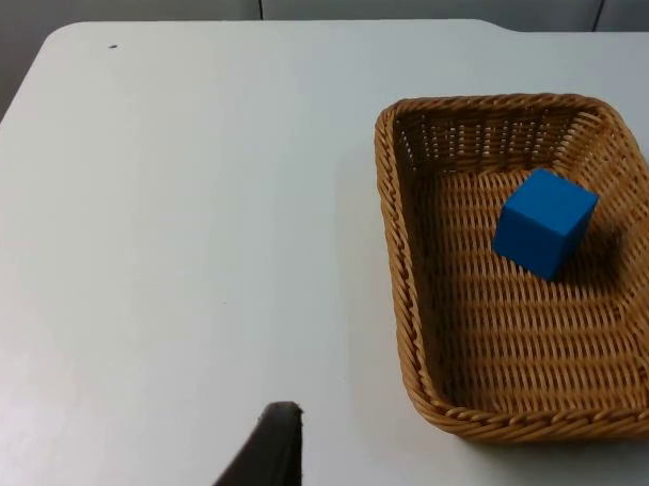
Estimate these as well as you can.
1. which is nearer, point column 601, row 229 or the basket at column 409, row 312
the basket at column 409, row 312
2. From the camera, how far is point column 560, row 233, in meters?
0.456 m
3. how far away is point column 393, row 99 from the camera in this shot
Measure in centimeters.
67.2 cm
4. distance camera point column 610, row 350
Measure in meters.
0.457 m
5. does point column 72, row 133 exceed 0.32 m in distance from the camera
yes
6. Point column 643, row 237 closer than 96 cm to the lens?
yes
